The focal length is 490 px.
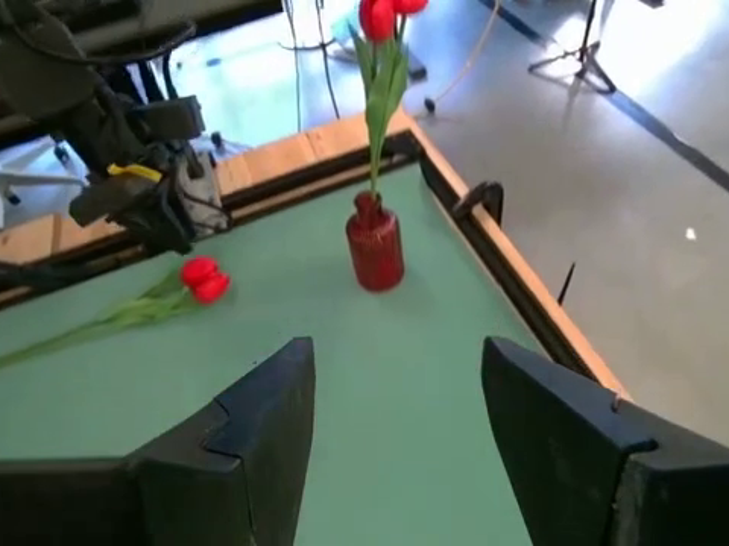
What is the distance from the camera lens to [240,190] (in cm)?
71.4

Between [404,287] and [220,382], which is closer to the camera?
[220,382]

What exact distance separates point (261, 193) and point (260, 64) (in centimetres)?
231.8

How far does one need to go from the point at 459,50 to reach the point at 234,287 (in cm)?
237.6

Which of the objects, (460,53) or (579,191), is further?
(460,53)

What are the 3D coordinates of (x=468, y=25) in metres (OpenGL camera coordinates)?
(0.579, 1.384, -2.736)

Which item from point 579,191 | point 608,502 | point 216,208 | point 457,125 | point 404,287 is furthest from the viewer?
point 457,125

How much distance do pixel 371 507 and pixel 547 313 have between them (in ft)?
0.884

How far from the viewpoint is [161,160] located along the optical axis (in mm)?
474

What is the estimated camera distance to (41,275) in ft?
2.023

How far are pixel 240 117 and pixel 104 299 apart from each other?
6.554ft

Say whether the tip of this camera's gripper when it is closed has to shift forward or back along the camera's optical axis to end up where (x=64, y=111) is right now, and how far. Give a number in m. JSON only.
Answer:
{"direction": "forward", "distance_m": 0.239}

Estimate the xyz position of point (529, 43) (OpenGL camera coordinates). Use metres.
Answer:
(0.851, 1.189, -2.535)

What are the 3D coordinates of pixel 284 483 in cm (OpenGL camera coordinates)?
(-1.2, -3.2, -7.6)

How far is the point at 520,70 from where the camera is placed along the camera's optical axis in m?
2.390

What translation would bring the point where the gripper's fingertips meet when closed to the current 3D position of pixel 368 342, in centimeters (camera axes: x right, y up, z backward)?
(-0.6, -5.8, -44.1)

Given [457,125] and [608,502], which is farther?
[457,125]

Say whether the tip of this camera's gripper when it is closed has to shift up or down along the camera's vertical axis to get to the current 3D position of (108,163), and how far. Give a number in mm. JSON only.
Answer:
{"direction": "up", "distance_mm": 114}

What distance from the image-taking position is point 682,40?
7.761 ft

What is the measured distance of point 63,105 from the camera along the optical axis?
346 mm

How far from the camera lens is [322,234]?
658mm

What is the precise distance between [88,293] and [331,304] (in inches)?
12.67

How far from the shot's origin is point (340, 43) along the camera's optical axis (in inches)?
108.04

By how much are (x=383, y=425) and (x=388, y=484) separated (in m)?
0.057

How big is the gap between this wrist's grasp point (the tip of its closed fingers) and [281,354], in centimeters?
3.1

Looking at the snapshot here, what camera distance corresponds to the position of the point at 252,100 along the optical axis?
250.6 cm

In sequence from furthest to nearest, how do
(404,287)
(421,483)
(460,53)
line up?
(460,53)
(404,287)
(421,483)
